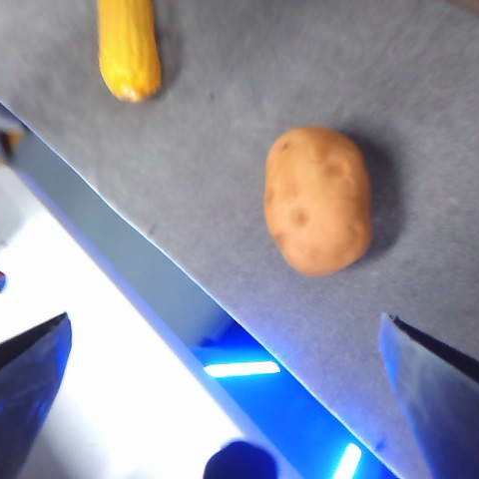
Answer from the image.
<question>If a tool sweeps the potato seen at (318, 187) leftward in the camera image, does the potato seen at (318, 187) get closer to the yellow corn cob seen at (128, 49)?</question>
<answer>yes</answer>
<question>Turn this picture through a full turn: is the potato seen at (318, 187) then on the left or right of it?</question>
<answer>right</answer>
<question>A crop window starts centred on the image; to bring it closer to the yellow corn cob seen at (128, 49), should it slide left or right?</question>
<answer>left</answer>
